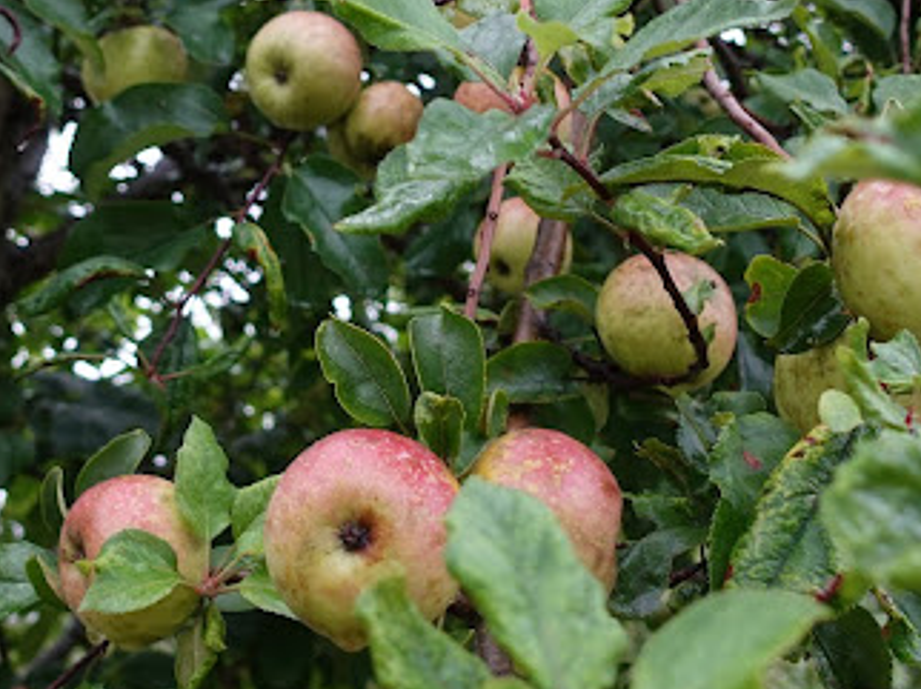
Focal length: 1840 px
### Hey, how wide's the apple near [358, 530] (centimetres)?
6 cm

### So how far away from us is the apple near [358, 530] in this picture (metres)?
0.55 m

